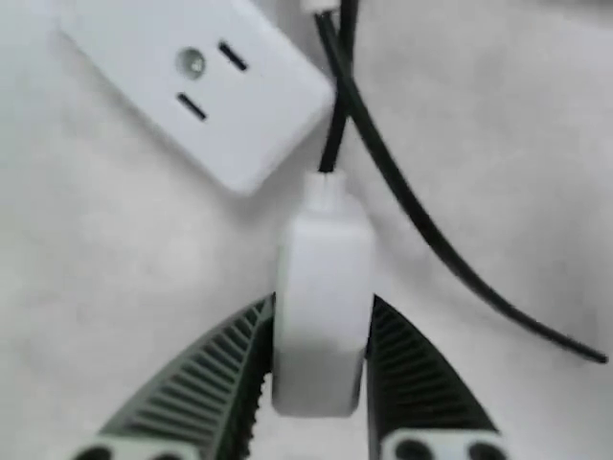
1. What depth does the camera see the plug seen at 323,278 at, in mm?
Along the camera's viewing axis, the plug seen at 323,278 is 92 mm out.
2. The point at 61,192 vs the point at 100,345, which is nearer the lens?
Comparing the point at 61,192 with the point at 100,345, the nearer to the camera is the point at 61,192.
3. How far does the camera sit from the point at 484,53, in mm?
The range from the camera to the point at 484,53 is 87 mm.
